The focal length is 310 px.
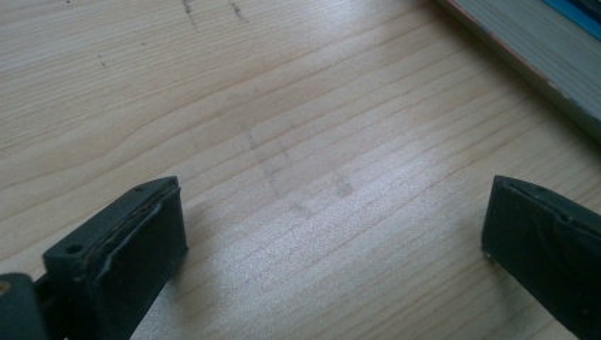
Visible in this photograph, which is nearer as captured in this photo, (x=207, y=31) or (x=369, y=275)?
(x=369, y=275)

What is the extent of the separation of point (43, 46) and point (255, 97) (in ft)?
0.331

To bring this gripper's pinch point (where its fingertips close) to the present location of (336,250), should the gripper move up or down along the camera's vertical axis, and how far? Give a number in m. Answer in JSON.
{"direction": "down", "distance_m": 0.018}

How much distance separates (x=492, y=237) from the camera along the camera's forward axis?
0.282ft

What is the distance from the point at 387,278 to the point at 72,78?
0.474 feet

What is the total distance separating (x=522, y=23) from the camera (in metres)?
0.103

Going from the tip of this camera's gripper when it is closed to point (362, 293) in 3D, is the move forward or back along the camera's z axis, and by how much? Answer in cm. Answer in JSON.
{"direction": "back", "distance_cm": 2.3}

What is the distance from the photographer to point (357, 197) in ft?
0.340

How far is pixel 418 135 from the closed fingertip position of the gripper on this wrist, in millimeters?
40

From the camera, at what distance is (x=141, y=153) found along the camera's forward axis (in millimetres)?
111

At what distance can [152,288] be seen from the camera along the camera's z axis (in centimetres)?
7.2

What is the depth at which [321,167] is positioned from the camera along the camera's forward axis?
0.109 m

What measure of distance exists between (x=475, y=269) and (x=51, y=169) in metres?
0.146

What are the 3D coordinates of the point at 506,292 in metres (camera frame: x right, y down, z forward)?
(0.061, 0.036, 0.090)

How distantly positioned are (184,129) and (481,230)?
0.357 ft

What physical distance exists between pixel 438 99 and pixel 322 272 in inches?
3.19

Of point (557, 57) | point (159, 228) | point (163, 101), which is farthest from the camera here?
point (163, 101)

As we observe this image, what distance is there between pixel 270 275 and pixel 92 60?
12.0 centimetres

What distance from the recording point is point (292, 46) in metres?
0.135

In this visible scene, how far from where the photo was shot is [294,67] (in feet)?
0.423

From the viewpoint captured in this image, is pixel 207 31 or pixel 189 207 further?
pixel 207 31

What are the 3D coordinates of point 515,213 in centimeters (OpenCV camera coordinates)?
(5.2, 1.1, 7.5)

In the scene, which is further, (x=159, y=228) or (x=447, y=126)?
(x=447, y=126)

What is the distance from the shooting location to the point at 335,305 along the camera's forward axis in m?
0.089

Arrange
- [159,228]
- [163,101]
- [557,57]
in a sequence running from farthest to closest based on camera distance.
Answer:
1. [163,101]
2. [557,57]
3. [159,228]

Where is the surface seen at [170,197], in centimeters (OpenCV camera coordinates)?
(-3.3, 0.7, 7.8)

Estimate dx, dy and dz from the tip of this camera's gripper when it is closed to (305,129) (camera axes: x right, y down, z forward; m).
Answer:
(-0.008, -0.023, 0.002)
